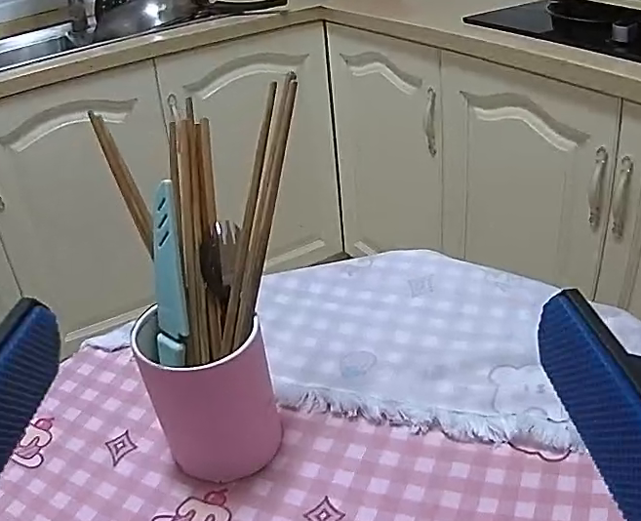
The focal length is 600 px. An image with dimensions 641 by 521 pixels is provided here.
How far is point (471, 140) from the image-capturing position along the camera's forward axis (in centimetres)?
109.9

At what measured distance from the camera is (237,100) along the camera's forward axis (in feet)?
4.403

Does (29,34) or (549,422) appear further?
(29,34)

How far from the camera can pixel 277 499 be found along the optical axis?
1.243ft

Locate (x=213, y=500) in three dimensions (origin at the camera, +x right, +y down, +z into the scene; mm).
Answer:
(-69, 165, 380)

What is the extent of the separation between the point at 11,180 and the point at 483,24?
1.003 metres

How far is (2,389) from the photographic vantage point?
0.298 ft

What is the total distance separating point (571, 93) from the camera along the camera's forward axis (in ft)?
2.802

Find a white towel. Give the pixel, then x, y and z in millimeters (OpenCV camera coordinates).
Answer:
(423, 339), at (85, 67, 495)

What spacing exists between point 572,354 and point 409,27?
3.681ft

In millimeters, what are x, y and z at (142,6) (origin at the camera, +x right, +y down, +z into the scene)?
(-425, -591, 1295)

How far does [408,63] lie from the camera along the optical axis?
1.167m

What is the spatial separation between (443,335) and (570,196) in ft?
1.857

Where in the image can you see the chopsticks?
[258, 192]

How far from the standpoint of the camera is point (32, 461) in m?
0.402

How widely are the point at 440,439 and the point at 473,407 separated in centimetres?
3.6

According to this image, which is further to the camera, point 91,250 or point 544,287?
point 91,250

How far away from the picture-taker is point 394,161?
4.420 ft

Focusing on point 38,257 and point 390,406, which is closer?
point 390,406

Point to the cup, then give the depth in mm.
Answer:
(211,407), 354 mm
